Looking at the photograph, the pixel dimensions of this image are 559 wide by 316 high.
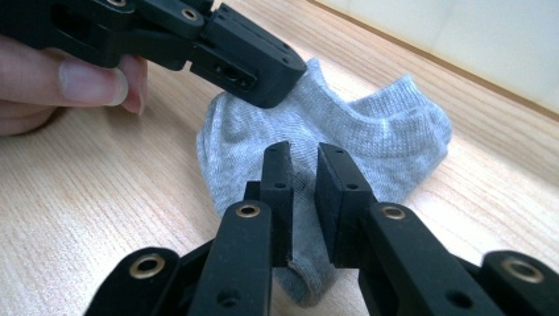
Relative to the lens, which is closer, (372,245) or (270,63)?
(372,245)

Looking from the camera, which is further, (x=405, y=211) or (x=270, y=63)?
(x=270, y=63)

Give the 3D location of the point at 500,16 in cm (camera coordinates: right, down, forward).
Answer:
(9.9, -6.3, 12.7)

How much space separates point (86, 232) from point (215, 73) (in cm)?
7.9

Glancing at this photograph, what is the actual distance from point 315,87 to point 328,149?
0.080 feet

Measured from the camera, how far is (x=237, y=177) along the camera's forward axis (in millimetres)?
98

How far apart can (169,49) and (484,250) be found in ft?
0.435

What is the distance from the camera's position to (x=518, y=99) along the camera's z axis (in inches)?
5.72

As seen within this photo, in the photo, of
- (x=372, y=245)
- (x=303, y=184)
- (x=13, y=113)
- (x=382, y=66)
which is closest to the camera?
(x=372, y=245)

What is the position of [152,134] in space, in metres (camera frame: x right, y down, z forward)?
(-0.060, -0.011, 0.136)

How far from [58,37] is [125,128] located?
0.065m

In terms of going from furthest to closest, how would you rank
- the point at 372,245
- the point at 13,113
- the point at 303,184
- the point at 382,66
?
the point at 382,66 → the point at 13,113 → the point at 303,184 → the point at 372,245

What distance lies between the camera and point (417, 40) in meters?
0.161

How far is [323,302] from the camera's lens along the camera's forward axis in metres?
0.089

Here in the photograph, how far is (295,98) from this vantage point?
10.4cm

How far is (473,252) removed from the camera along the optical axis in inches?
4.17

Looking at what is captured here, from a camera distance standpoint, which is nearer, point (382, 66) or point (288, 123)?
point (288, 123)

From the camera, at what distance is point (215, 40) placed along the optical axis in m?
0.099

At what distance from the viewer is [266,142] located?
10.1 cm

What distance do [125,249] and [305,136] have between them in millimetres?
79

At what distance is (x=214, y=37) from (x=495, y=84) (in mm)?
144

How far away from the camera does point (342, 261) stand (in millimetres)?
75

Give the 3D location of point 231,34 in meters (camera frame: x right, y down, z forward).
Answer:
(-0.016, -0.042, 0.098)
